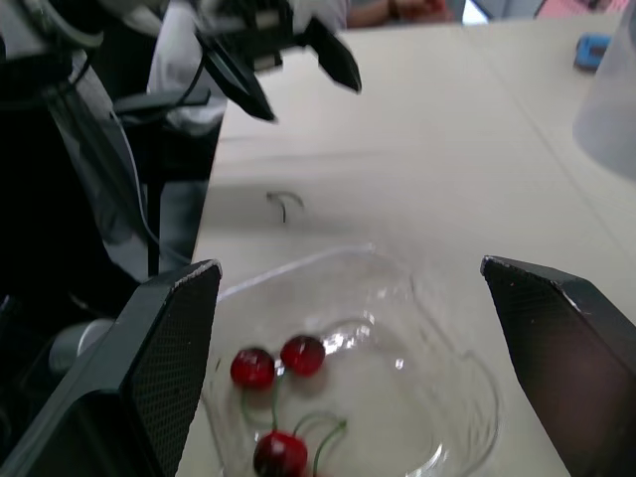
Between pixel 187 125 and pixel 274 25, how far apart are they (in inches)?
28.38

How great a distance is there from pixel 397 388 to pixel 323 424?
57 mm

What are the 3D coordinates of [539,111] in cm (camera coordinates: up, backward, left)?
(16.1, -48.7, -27.7)

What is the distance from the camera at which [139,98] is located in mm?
854

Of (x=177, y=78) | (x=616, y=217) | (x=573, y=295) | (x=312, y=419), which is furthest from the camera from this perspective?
(x=177, y=78)

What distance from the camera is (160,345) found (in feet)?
0.21

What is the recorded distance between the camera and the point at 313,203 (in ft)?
1.31

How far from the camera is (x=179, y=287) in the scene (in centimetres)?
7.5

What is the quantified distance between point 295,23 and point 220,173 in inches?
8.20

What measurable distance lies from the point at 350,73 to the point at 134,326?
0.28 metres

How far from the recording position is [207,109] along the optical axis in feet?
2.95

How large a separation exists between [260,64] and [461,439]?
300 mm

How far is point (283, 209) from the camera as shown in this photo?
398 millimetres

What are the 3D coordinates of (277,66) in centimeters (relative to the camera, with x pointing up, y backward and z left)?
(13.9, -31.2, 3.3)

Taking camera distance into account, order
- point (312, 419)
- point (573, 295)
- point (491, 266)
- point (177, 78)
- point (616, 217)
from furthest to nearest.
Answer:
point (177, 78), point (616, 217), point (312, 419), point (491, 266), point (573, 295)

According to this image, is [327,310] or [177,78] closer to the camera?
[327,310]

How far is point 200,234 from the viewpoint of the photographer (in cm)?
38.9

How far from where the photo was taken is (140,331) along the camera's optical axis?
6.3cm

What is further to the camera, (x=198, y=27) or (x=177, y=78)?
(x=177, y=78)

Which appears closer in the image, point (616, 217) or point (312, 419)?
point (312, 419)

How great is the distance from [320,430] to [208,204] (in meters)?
0.26

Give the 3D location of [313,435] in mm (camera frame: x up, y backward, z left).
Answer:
(-130, -256, 4)

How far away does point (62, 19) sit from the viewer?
0.969 feet
